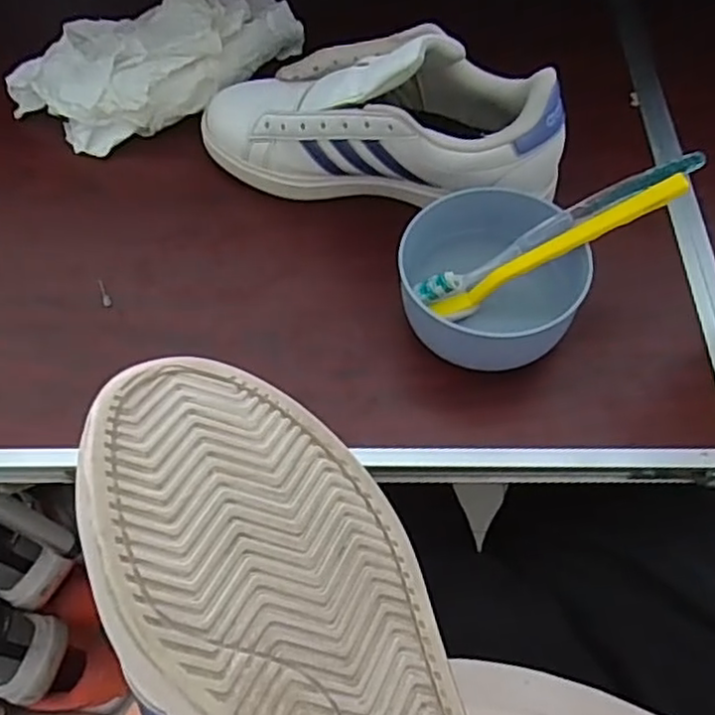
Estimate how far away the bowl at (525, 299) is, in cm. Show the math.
Edge pixels: (397, 269), (594, 269)
Actual span across the line of sight ≈ 12.2 cm
Apparent span = 594 - 397 = 197 px
Focal length ≈ 670 px
Depth = focal length × actual span / apparent span = 670 × 12.2 / 197 = 41.5 cm
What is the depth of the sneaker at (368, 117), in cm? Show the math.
Edge pixels: (201, 131), (566, 112)
Actual span across the line of sight ≈ 24.8 cm
Apparent span = √((566 - 201)² + (131 - 112)²) = 365 px
Depth = focal length × actual span / apparent span = 670 × 24.8 / 365 = 45.5 cm
